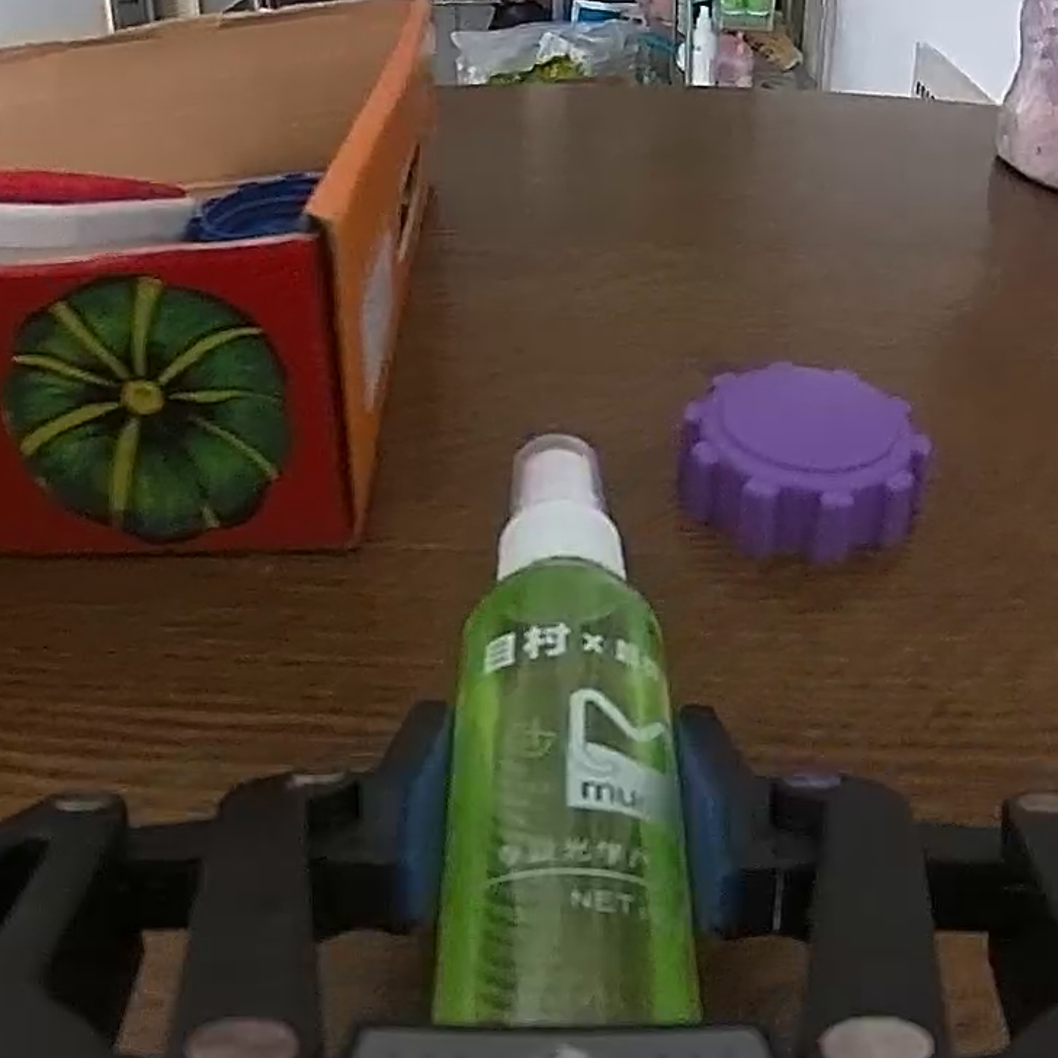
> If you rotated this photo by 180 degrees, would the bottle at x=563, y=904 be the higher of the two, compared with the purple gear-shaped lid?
yes
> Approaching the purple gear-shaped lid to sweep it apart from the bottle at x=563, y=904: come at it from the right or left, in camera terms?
left
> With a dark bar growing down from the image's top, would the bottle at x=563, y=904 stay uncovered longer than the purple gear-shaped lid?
yes
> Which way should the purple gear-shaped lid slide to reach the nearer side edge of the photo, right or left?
right
